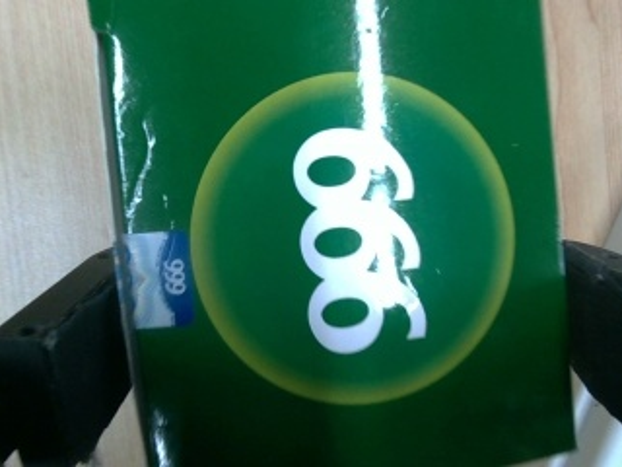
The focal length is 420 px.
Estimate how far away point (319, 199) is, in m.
0.069
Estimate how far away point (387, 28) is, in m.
0.069
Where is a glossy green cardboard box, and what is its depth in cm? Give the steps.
Location: (341, 261)
Edge pixels: (118, 243), (557, 216)
Size in pixels = √((557 − 118)² + (243 − 216)²) = 440 px
Actual size ≈ 7.3 cm
Depth = focal length × actual size ÷ size in pixels = 420 × 7.3 ÷ 440 = 7.0 cm
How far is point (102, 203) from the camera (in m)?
0.136
